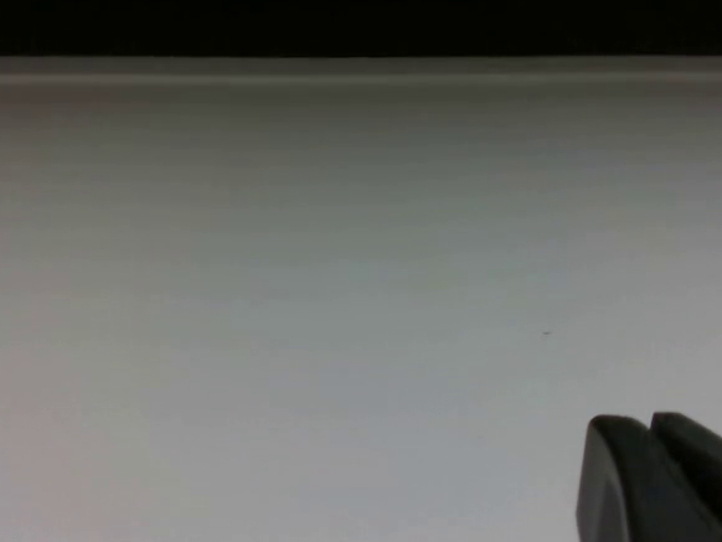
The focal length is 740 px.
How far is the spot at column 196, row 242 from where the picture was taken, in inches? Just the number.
16.4
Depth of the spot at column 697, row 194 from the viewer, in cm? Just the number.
44.8
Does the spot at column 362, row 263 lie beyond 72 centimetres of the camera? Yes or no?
No
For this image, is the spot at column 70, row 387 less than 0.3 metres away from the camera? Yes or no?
No
